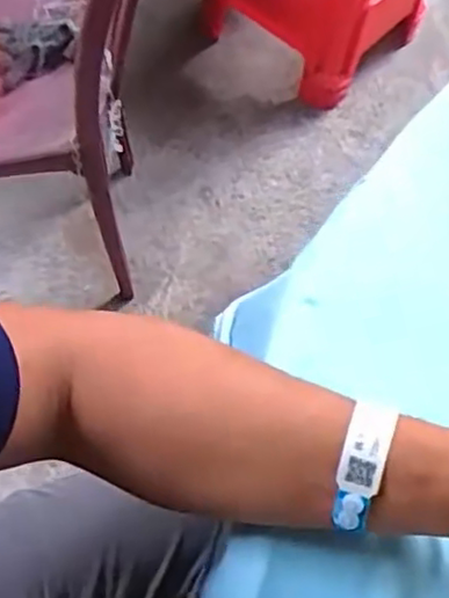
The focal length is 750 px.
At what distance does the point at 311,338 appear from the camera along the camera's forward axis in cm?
48.1

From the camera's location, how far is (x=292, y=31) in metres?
1.806

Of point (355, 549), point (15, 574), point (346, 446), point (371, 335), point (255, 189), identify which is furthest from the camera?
point (255, 189)

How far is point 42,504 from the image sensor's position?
680 mm

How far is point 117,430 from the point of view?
0.385 meters

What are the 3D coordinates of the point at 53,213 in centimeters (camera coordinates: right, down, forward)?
(-34.8, -17.4, 152.2)

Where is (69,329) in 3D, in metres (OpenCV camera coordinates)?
(-0.084, 0.017, 0.405)

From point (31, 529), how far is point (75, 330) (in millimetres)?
339

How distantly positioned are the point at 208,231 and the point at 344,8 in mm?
582

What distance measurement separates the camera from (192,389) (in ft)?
1.271

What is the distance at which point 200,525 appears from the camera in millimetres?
674

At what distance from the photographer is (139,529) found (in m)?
0.678

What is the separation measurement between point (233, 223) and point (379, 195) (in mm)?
1075

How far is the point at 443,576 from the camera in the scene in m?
0.403

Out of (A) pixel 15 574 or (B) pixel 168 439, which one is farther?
(A) pixel 15 574

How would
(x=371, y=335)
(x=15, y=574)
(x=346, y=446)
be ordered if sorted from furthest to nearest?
(x=15, y=574) → (x=371, y=335) → (x=346, y=446)

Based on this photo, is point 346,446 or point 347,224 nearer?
point 346,446

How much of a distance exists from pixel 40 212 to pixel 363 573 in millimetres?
1250

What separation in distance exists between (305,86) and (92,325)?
1392 millimetres

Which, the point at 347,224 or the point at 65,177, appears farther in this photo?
the point at 65,177

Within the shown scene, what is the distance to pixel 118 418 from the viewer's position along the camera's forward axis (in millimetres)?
385

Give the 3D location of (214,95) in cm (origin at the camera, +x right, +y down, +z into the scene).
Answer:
(-2.5, -47.3, 175.0)

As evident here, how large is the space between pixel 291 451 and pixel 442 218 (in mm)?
212
